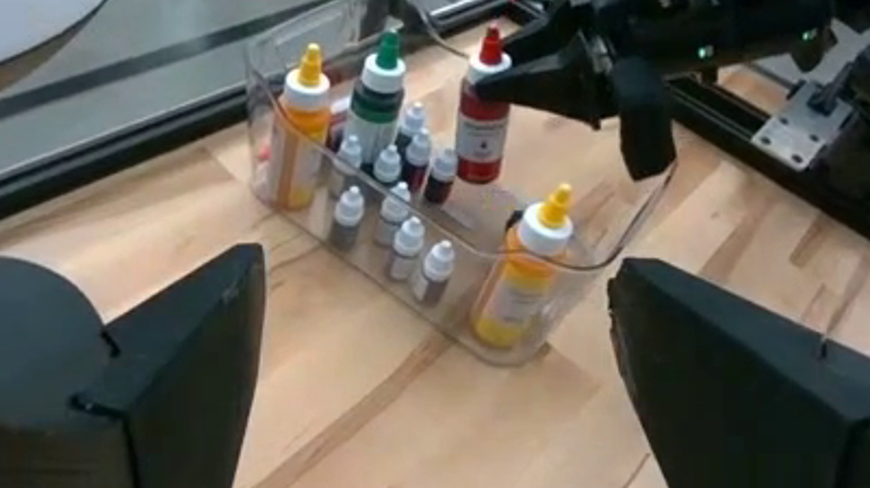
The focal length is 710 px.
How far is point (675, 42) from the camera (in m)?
0.410
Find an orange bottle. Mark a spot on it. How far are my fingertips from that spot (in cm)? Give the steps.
Where the fingertips would meet: at (446, 278), depth: about 11.0 cm
Orange bottle: at (304, 109), depth: about 43.5 cm
Forward = object depth - fingertip depth = 43.5 - 11.0 = 32.5 cm
Right of the fingertips: about -5.7 cm
Down from the fingertips: about -4.8 cm
Straight-line distance = sqrt(forward^2 + right^2 + down^2) = sqrt(32.5^2 + (-5.7)^2 + (-4.8)^2) = 33.3 cm
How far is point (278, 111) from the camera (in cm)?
42.9
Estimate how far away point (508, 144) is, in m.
0.596
